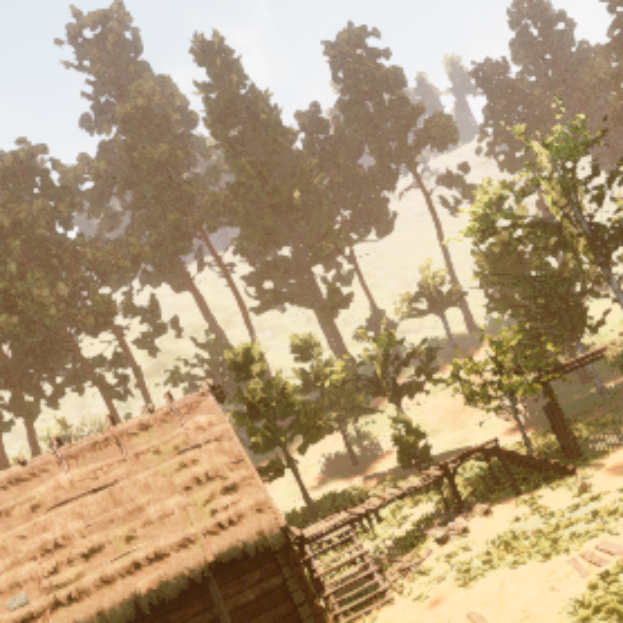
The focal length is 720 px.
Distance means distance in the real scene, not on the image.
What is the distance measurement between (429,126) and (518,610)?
49686 millimetres

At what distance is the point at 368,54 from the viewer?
217ft

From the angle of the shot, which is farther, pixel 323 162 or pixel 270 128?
pixel 323 162

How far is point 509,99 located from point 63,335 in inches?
1735

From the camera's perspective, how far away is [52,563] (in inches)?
773

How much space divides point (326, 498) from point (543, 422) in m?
12.4

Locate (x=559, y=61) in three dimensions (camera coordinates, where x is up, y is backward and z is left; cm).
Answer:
(2552, -7063, -2524)

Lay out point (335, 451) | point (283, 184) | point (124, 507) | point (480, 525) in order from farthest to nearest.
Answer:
1. point (283, 184)
2. point (335, 451)
3. point (480, 525)
4. point (124, 507)

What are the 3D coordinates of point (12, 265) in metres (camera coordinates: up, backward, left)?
(3.10, -47.18, 19.20)

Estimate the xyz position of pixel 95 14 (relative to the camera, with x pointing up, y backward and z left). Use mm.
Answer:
(28628, -68587, 20613)

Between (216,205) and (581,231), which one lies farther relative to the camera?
(216,205)

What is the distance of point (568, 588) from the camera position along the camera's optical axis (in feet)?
51.7

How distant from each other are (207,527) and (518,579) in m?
8.22

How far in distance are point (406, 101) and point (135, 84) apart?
80.3ft

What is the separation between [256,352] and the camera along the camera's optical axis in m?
34.6

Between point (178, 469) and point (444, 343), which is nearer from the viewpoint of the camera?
point (178, 469)

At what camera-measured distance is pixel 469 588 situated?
1812 cm

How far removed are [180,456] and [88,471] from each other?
2717mm

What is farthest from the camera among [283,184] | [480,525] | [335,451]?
[283,184]

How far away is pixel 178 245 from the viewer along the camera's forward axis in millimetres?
57893

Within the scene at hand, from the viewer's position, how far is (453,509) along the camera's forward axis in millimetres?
24956

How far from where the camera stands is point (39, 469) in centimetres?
2243

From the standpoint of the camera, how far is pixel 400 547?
24.7 meters
